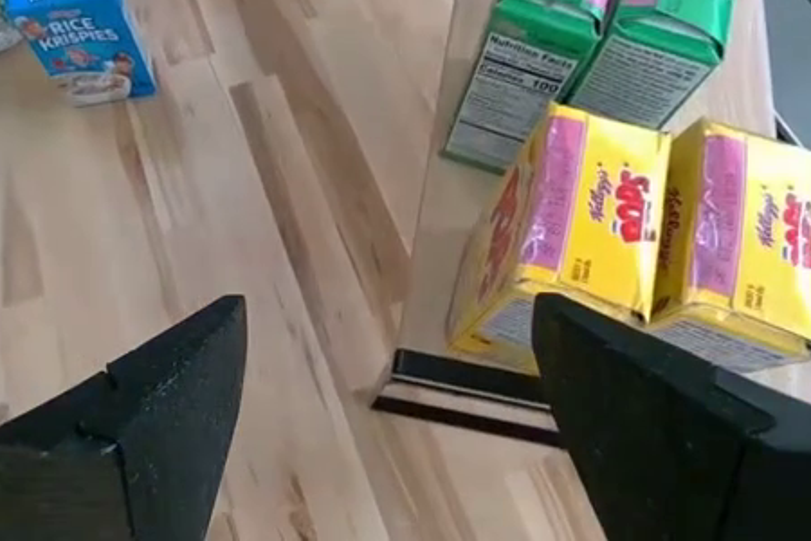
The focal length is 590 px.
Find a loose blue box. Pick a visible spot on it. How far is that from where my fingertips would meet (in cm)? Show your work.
Where the fingertips would meet: at (397, 317), depth ≈ 10.9 cm
Loose blue box: at (80, 22), depth ≈ 42.4 cm
Forward = object depth − fingertip depth = 42.4 − 10.9 = 31.5 cm
Right of the fingertips ≈ -20.1 cm
Down from the fingertips ≈ -16.1 cm
Total distance = √(forward² + right² + down²) = √(31.5² + (-20.1)² + (-16.1)²) = 40.7 cm
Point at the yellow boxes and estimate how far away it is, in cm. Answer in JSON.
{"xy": [637, 244], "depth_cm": 17.6}
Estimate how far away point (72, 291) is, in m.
0.447
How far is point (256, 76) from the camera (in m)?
0.526
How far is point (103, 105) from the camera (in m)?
0.513
